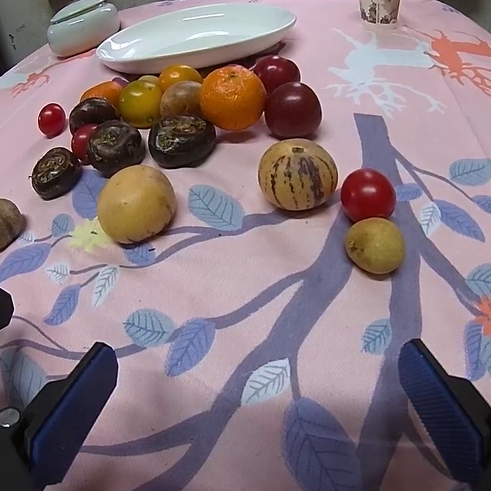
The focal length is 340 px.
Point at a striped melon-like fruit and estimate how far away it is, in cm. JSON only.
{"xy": [295, 171], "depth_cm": 16.3}
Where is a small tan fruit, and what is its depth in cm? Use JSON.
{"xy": [375, 244], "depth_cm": 14.5}
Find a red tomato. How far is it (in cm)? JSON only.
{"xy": [366, 191], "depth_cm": 16.5}
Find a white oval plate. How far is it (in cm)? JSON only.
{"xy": [209, 35], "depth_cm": 40.0}
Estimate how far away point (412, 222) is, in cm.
17.8
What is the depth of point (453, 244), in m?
0.166
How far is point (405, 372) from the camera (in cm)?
10.5
